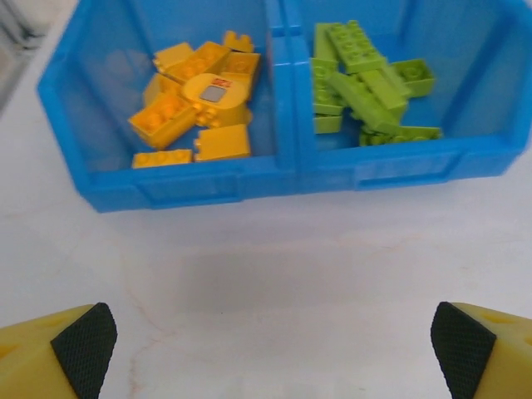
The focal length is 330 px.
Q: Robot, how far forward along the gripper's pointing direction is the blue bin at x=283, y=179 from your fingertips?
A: Approximately 140 millimeters
